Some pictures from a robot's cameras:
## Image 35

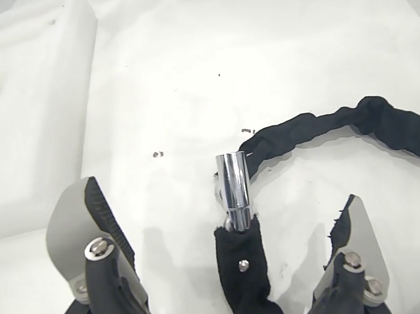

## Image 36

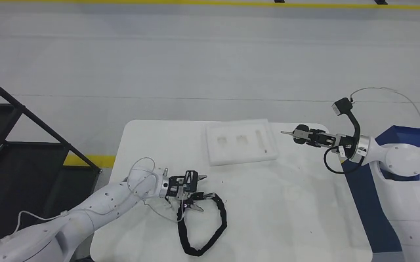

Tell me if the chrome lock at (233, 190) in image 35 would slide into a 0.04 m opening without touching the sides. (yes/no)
Yes.
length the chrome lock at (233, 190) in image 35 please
0.047 m.
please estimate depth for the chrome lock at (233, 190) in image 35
0.134 m.
